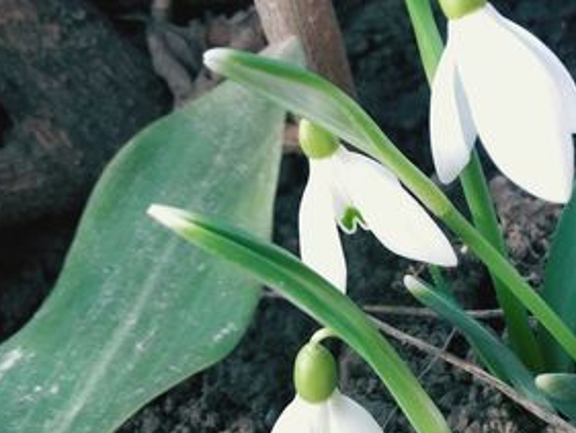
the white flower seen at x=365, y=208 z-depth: 28cm
